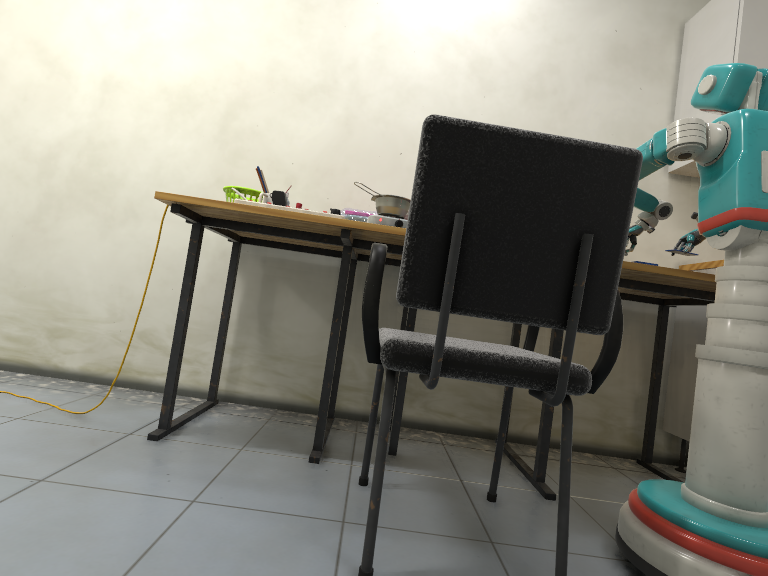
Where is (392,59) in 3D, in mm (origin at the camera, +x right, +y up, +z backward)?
(39, 1056, -1938)

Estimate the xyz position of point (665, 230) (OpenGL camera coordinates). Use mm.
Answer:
(1297, 265, -1932)

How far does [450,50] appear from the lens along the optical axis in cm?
194.6

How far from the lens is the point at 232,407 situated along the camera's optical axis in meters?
1.787

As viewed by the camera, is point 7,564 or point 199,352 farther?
point 199,352

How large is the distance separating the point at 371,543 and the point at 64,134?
7.017ft

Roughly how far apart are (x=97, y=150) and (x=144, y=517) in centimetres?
168.3

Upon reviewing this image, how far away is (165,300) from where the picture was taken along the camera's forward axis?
6.120 ft

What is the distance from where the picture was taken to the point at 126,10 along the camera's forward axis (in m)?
1.919

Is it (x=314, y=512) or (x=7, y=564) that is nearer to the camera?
(x=7, y=564)

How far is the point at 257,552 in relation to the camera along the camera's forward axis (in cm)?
82.6

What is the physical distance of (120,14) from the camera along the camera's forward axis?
6.292 ft

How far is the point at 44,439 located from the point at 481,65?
2176 mm

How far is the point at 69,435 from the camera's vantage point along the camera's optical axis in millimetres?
1253

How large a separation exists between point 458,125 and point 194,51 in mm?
1724

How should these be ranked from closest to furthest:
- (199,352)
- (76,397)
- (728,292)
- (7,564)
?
(7,564), (728,292), (76,397), (199,352)

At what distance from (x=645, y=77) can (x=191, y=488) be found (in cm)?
243.8

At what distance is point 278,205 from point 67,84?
4.680 feet

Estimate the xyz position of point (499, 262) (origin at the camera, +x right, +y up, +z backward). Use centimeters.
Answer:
(21.5, 4.7, -77.9)

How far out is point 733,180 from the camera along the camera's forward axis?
956 millimetres

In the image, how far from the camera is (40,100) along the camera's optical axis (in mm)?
1892

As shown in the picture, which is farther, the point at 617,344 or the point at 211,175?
the point at 211,175

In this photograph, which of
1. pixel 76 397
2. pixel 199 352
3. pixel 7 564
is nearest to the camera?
pixel 7 564
